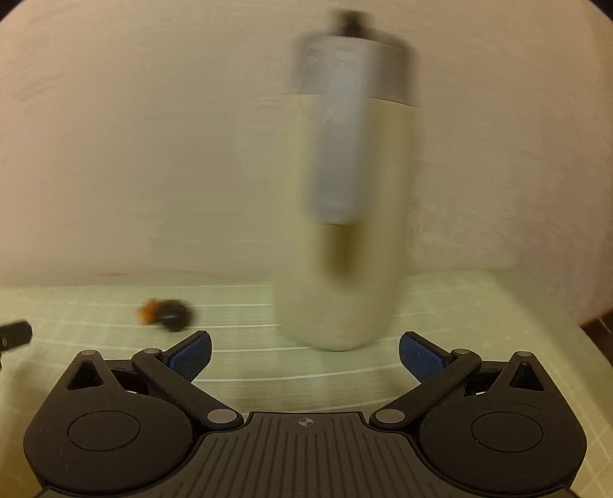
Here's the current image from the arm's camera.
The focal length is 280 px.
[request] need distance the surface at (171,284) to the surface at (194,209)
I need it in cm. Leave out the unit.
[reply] 10.8
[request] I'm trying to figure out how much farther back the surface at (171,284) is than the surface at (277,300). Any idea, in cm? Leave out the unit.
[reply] 6.8
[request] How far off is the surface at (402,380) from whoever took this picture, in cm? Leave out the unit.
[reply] 22.6
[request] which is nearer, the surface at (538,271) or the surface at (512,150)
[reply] surface at (512,150)
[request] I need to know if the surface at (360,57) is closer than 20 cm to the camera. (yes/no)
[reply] Yes.
